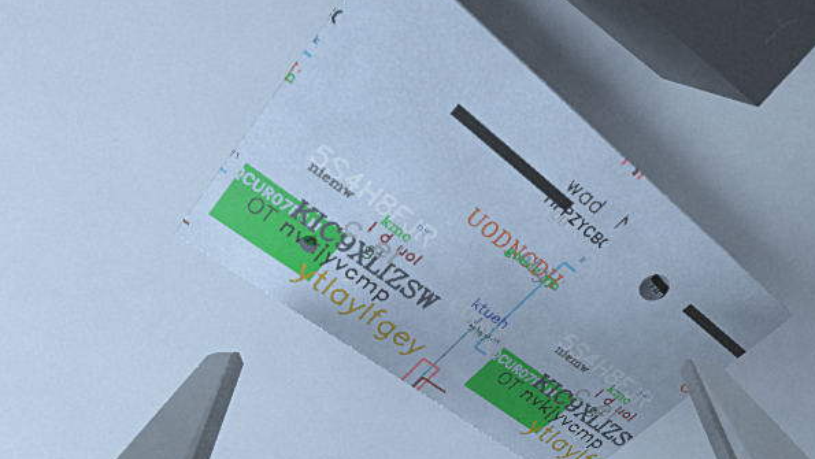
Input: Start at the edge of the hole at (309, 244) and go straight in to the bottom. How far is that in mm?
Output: 4 millimetres.
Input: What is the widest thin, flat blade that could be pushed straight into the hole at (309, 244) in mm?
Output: 5 millimetres.
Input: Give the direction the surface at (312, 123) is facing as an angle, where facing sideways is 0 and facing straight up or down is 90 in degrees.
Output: 90 degrees.
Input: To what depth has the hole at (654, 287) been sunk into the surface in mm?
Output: 9 millimetres.
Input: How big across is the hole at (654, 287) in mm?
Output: 9 millimetres.
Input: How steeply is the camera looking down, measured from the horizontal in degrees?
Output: 65 degrees.
